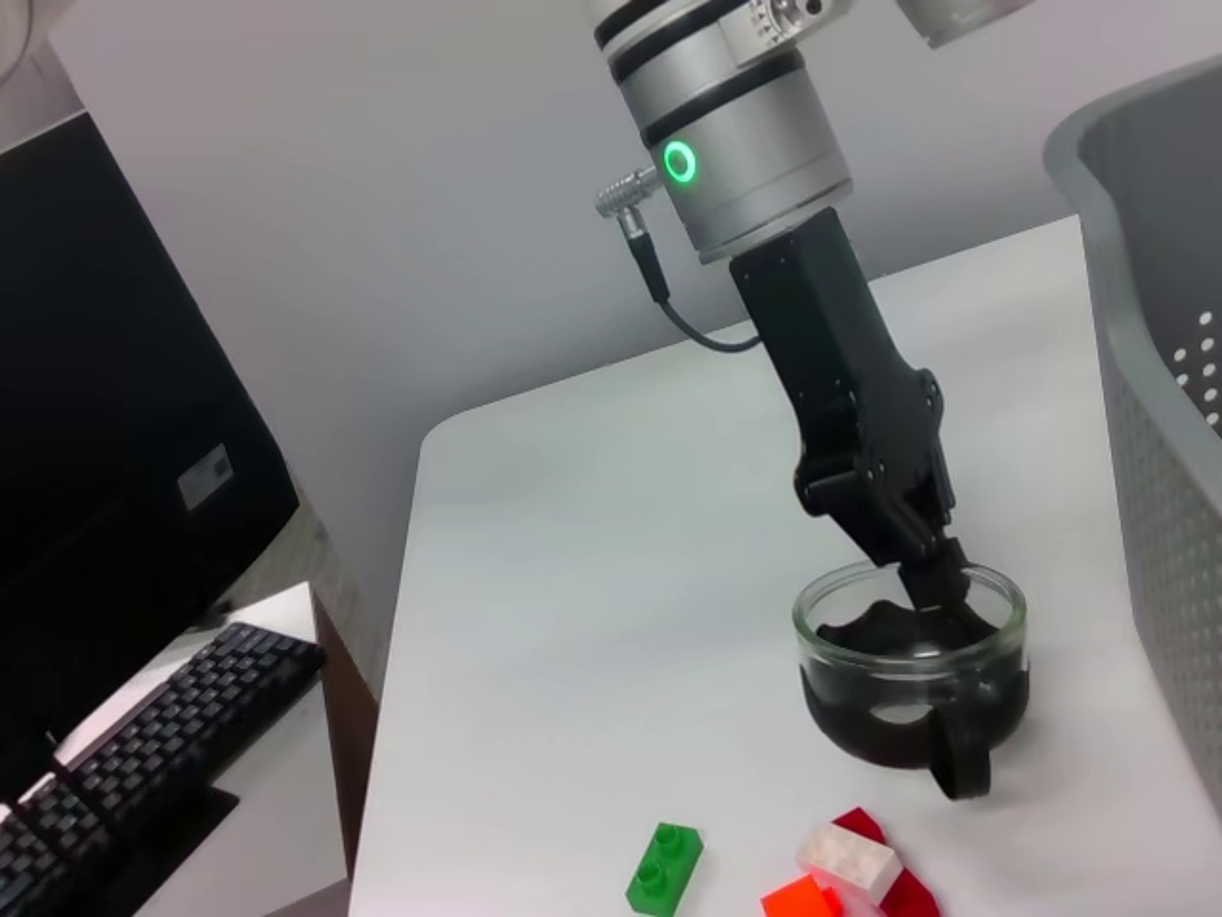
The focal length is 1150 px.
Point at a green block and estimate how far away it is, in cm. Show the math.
Pixel: (663, 870)
Endpoints: (642, 859), (689, 881)
Size in the image = √((689 − 642)² + (881 − 859)²) = 52 px
Real size ≈ 1.8 cm
Distance = focal length × real size ÷ size in the image = 1150 × 1.8 ÷ 52 = 39.8 cm
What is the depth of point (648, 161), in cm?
72.7
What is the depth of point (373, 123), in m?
0.69
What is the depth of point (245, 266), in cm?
73.7
